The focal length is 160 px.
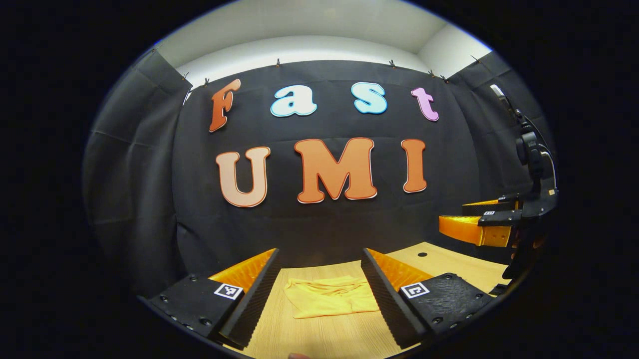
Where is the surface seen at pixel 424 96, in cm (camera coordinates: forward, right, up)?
(62.4, 58.9, 55.5)

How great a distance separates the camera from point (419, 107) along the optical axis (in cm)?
66.0

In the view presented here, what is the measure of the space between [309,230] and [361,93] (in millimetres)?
777

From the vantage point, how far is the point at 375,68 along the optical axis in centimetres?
65.1

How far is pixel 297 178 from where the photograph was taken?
686 mm

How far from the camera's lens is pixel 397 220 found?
691mm

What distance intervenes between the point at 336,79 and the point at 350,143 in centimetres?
41.4

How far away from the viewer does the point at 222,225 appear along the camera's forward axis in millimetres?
632

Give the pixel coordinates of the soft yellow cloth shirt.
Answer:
(329,296)

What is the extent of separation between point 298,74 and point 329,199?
75.0cm

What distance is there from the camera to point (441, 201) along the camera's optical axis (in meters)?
0.692

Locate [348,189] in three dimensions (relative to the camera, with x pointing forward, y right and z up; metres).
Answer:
(0.669, 0.121, -0.026)

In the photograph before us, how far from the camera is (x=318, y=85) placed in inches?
25.57

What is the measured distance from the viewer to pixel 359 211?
70.8 centimetres

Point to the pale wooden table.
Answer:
(325,334)

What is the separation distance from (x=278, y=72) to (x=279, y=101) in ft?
0.849
